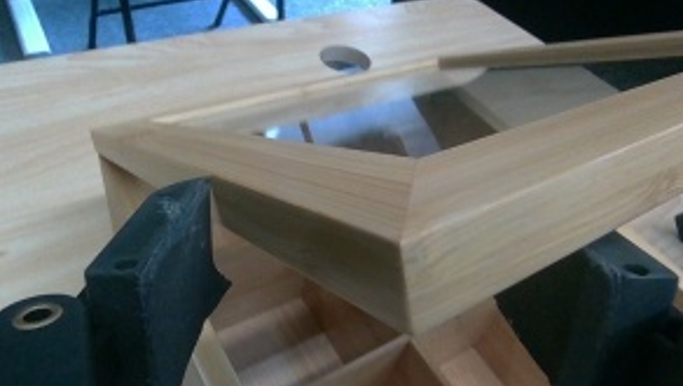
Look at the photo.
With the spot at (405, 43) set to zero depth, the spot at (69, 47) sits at 86.8 cm.
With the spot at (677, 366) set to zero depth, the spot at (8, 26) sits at 133.9 cm.
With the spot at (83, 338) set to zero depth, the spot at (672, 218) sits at 35.1 cm.
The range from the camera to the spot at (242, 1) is 172.9 cm.
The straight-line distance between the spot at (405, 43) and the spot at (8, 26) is 139.7 cm.
